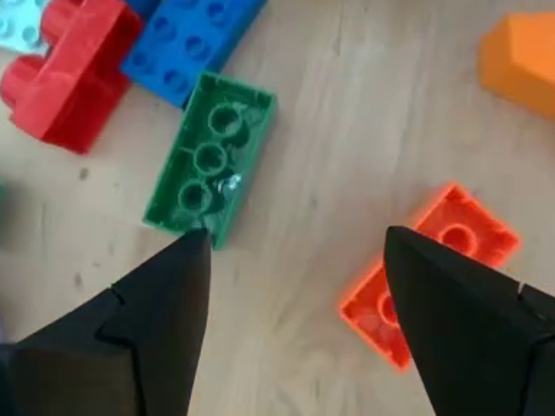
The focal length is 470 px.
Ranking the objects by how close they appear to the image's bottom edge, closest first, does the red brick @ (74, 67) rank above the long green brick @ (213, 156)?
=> no
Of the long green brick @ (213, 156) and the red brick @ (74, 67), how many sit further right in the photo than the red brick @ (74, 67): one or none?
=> one
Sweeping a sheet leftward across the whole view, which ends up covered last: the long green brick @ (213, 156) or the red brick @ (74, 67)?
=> the red brick
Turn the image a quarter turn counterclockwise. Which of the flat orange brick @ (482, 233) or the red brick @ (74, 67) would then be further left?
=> the red brick
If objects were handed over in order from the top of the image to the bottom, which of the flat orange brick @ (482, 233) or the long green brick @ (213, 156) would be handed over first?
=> the long green brick
